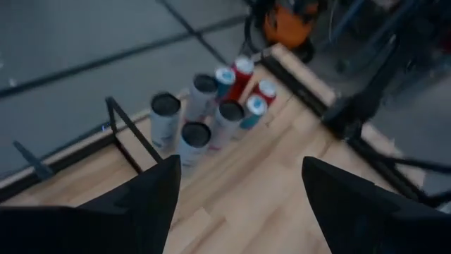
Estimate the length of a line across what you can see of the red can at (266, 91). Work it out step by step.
Actual size: about 5.6 cm
Edge pixels: (256, 84), (275, 97)
Apparent size = sqrt((275 - 256)^2 + (97 - 84)^2) = 23 px
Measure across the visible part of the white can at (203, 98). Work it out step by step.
Actual size: about 5.3 cm
Edge pixels: (189, 96), (214, 101)
Apparent size = sqrt((214 - 189)^2 + (101 - 96)^2) = 25 px
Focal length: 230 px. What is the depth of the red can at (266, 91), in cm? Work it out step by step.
Depth = focal length * actual size / apparent size = 230 * 5.6 / 23 = 56.0 cm
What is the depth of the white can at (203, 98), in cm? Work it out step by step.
Depth = focal length * actual size / apparent size = 230 * 5.3 / 25 = 48.8 cm
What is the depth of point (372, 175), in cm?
76.2
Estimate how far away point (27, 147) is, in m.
1.22
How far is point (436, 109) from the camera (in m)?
2.80
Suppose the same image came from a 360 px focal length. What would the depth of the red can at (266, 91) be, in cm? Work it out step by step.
Depth = focal length * actual size / apparent size = 360 * 5.6 / 23 = 87.7 cm
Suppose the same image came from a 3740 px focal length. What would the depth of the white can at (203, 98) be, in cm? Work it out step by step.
Depth = focal length * actual size / apparent size = 3740 * 5.3 / 25 = 792.9 cm
